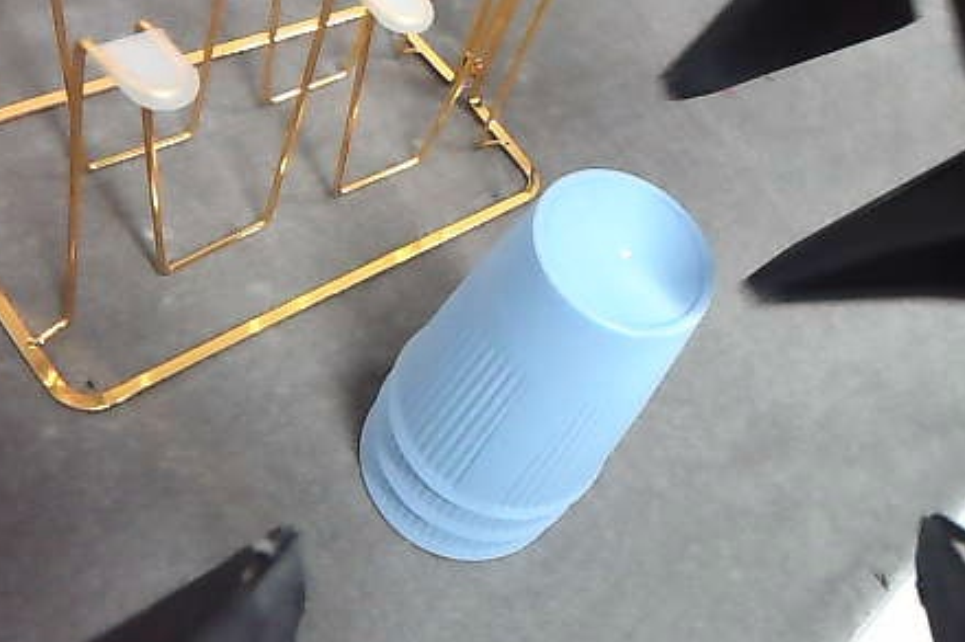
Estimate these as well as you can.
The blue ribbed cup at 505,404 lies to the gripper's left.
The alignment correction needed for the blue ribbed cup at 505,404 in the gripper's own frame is 3 cm to the left and 6 cm down.
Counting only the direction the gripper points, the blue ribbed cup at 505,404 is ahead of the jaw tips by 16 cm.
